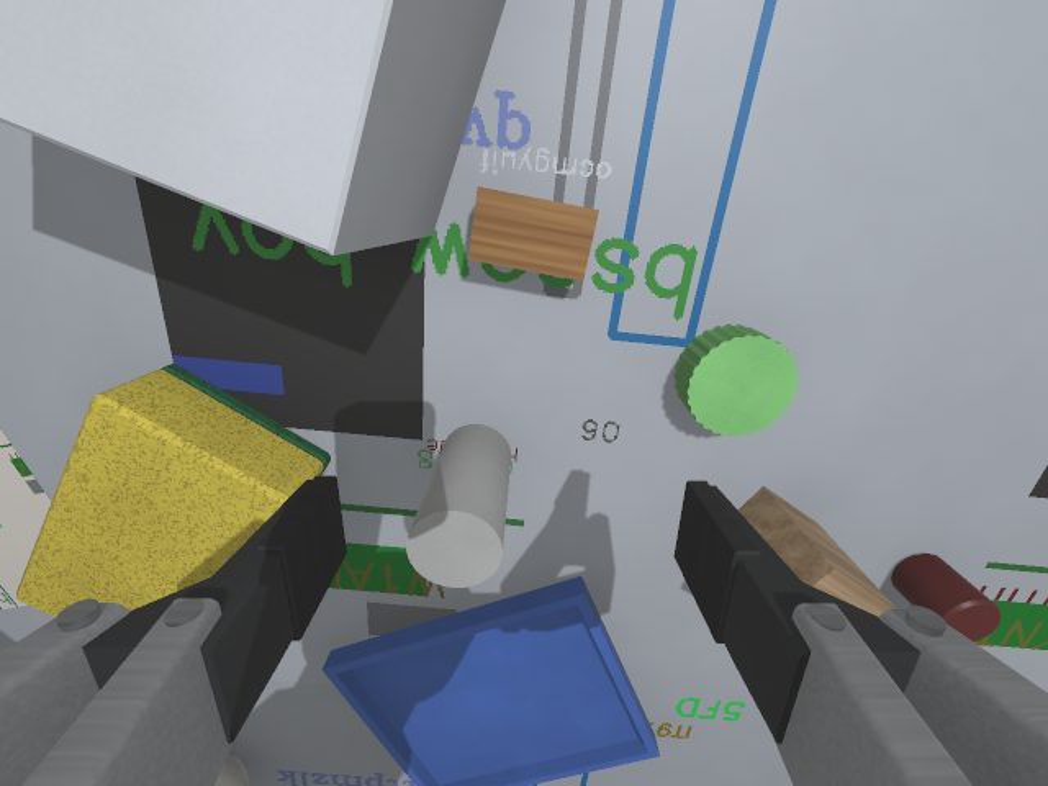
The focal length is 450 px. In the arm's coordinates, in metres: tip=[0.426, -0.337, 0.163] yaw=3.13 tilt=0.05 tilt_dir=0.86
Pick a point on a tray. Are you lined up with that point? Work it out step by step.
Tray: pixel (498, 693)
Where the gripper would land: (520, 398)
Gap right in the image ≈ -0.009 m
Gap up in the image ≈ -0.172 m
Image right, in the arm's axes = (cos(yaw), sin(yaw)) = (cos(3.13), sin(3.13)) = (-1.000, 0.012)
Image up, in the arm's axes = (-sin(yaw), cos(yaw)) = (-0.012, -1.000)
Move = gap right × image right + gap up × image up = -0.009 × (-1.000, 0.012) + (-0.172) × (-0.012, -1.000) = (0.011, 0.172) m
Goal = tip + move = (0.426, -0.337) + (0.011, 0.172) = (0.437, -0.165) m
Length of the move = √(0.011² + 0.172²) = 0.172 m
Lined up (within 0.02 m)? 0.172 ≥ 0.02, so no
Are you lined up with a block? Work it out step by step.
Block: pixel (531, 233)
Where the gripper would land: (520, 398)
Gap right in the image ≈ 0.002 m
Gap up in the image ≈ 0.065 m
Image right, in the arm's axes = (cos(yaw), sin(yaw)) = (cos(3.13), sin(3.13)) = (-1.000, 0.012)
Image up, in the arm's axes = (-sin(yaw), cos(yaw)) = (-0.012, -1.000)
Move = gap right × image right + gap up × image up = 0.002 × (-1.000, 0.012) + 0.065 × (-0.012, -1.000) = (-0.003, -0.065) m
Goal = tip + move = (0.426, -0.337) + (-0.003, -0.065) = (0.423, -0.402) m
Length of the move = √((-0.003)² + (-0.065)²) = 0.065 m
Lined up (within 0.02 m)? 0.065 ≥ 0.02, so no
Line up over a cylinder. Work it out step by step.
Cylinder: pixel (464, 510)
Where the gripper would land: (520, 398)
Gap right in the image ≈ -0.015 m
Gap up in the image ≈ -0.012 m
Image right, in the arm's axes = (cos(yaw), sin(yaw)) = (cos(3.13), sin(3.13)) = (-1.000, 0.012)
Image up, in the arm's axes = (-sin(yaw), cos(yaw)) = (-0.012, -1.000)
Move = gap right × image right + gap up × image up = -0.015 × (-1.000, 0.012) + (-0.012) × (-0.012, -1.000) = (0.015, 0.012) m
Goal = tip + move = (0.426, -0.337) + (0.015, 0.012) = (0.441, -0.325) m
Length of the move = √(0.015² + 0.012²) = 0.019 m
Already lined up (within 0.02 m)? 0.019 < 0.02, so yes
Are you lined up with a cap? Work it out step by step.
Cap: pixel (736, 380)
Where the gripper would land: (520, 398)
Gap right in the image ≈ 0.077 m
Gap up in the image ≈ 0.017 m
Image right, in the arm's axes = (cos(yaw), sin(yaw)) = (cos(3.13), sin(3.13)) = (-1.000, 0.012)
Image up, in the arm's axes = (-sin(yaw), cos(yaw)) = (-0.012, -1.000)
Move = gap right × image right + gap up × image up = 0.077 × (-1.000, 0.012) + 0.017 × (-0.012, -1.000) = (-0.077, -0.016) m
Goal = tip + move = (0.426, -0.337) + (-0.077, -0.016) = (0.349, -0.353) m
Length of the move = √((-0.077)² + (-0.016)²) = 0.079 m
Lined up (within 0.02 m)? 0.079 ≥ 0.02, so no
